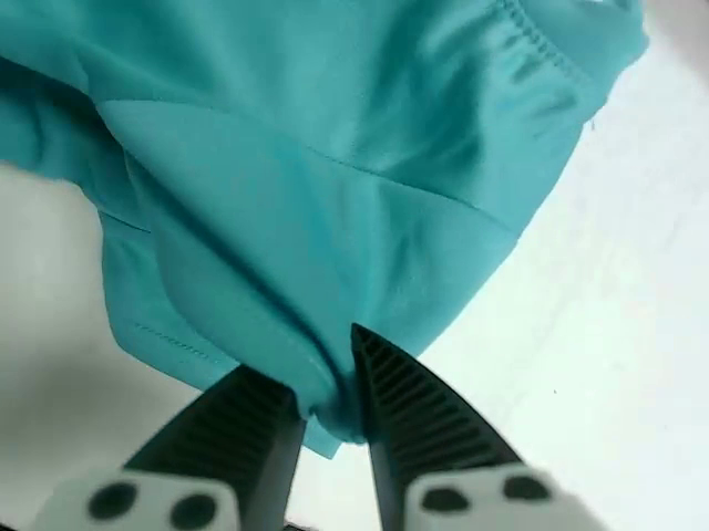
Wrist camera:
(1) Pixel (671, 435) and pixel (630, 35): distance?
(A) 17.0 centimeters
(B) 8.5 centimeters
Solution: A
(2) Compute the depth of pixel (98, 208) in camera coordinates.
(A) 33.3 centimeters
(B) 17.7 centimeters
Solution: B
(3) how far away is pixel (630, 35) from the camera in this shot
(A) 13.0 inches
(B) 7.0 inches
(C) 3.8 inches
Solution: B
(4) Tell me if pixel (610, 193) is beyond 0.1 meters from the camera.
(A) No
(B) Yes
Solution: B
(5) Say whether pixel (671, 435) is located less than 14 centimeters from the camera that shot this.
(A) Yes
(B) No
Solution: B
